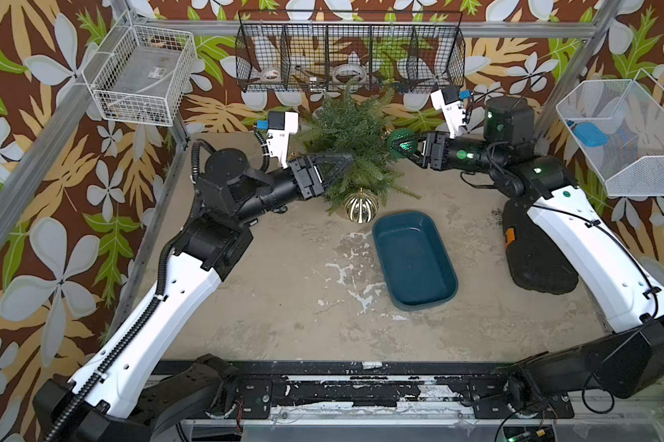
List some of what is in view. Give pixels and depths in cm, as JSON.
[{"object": "gold ribbed ornament", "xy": [361, 207], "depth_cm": 75.4}, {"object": "blue object in mesh basket", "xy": [591, 135], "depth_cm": 87.7}, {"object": "teal plastic tray", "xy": [416, 265], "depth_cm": 94.7}, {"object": "white mesh basket", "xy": [639, 145], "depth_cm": 83.1}, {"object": "white wire basket", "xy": [137, 71], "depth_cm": 87.6}, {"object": "black wire basket", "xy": [329, 50], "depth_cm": 99.0}]
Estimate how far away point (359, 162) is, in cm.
79.5
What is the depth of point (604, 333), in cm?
86.0
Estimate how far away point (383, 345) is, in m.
0.828
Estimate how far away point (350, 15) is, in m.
0.943
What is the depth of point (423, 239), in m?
0.981
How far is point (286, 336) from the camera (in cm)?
83.9
